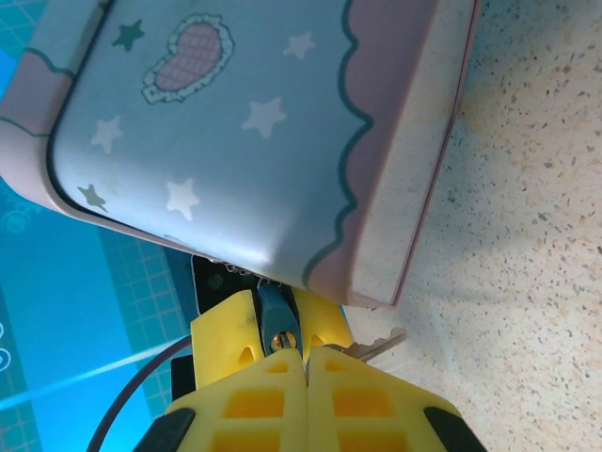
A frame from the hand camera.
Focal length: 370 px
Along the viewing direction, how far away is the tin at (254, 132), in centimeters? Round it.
~5 centimeters
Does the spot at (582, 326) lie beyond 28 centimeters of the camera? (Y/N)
N
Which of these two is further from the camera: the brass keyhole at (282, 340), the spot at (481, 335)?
the spot at (481, 335)
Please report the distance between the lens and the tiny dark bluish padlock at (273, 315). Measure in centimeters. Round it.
~11 centimeters
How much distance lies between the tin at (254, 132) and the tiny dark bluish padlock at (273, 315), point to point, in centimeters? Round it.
~7 centimeters
